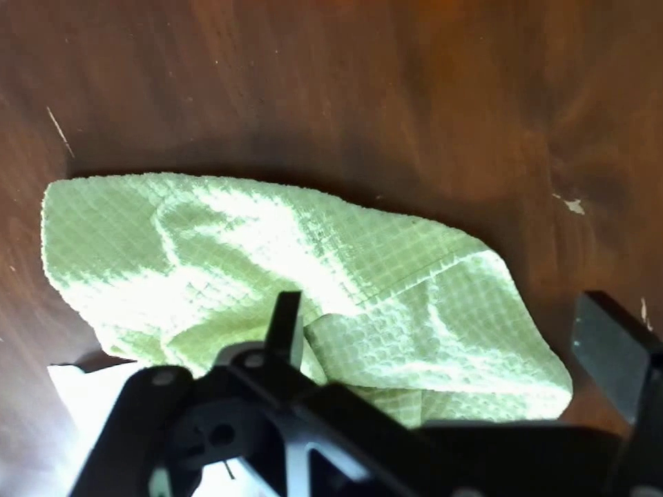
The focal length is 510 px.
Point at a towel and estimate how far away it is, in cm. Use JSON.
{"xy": [286, 255], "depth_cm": 33.8}
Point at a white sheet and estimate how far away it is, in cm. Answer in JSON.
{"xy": [97, 397], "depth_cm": 48.2}
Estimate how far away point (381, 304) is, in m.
0.354
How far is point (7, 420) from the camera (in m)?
0.534
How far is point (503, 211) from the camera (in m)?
0.322
